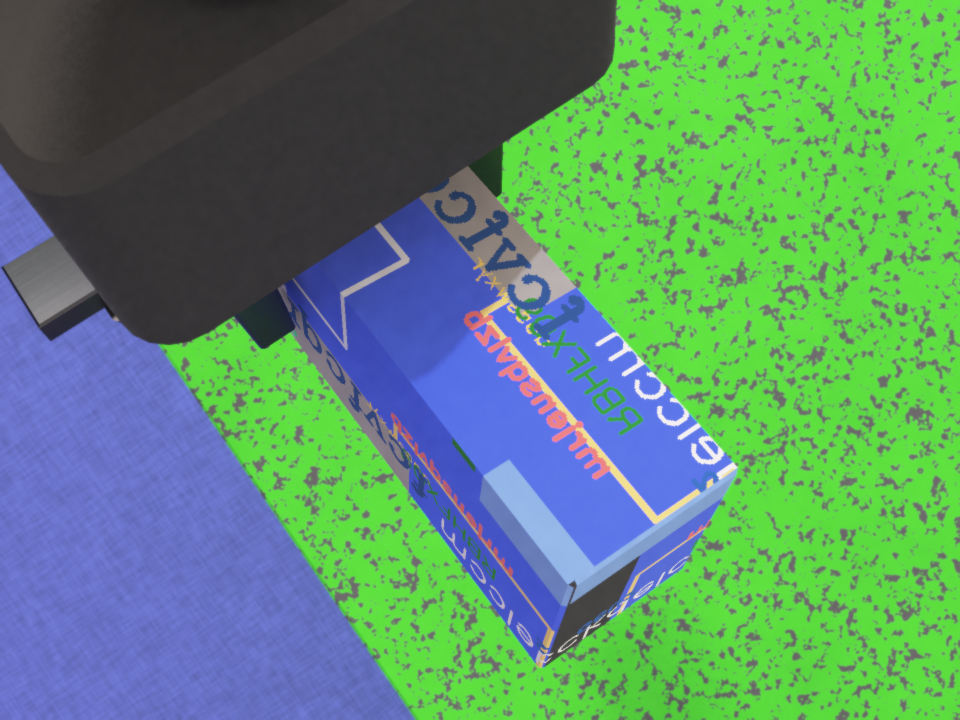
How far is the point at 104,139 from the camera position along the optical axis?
0.158 metres

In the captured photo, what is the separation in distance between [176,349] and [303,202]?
412 millimetres

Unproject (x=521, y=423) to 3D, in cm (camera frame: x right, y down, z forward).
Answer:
(0.8, 1.2, 21.6)

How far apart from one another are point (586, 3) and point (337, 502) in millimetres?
421

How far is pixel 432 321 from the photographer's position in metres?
0.227

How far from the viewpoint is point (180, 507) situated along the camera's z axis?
4.282 ft

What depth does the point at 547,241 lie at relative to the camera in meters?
0.579

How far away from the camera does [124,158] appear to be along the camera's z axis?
158mm

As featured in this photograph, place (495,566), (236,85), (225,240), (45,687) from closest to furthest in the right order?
1. (236,85)
2. (225,240)
3. (495,566)
4. (45,687)

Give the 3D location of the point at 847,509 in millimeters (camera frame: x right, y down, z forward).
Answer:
(184, 75, 587)

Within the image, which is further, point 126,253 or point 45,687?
point 45,687

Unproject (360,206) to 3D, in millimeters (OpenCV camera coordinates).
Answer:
(-20, -26, 199)

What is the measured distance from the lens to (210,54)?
163 mm

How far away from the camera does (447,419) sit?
8.49 inches

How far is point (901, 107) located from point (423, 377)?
43.8 centimetres

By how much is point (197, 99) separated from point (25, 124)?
0.078ft

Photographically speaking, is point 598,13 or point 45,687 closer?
point 598,13

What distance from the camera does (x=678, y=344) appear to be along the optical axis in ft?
1.910

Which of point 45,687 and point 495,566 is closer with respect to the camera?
point 495,566

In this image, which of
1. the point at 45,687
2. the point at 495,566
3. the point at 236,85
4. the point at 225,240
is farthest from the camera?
the point at 45,687

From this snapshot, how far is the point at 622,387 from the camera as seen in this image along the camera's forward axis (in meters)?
0.221

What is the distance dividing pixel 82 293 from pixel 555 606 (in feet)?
0.334

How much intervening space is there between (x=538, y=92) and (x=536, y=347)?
0.159 ft
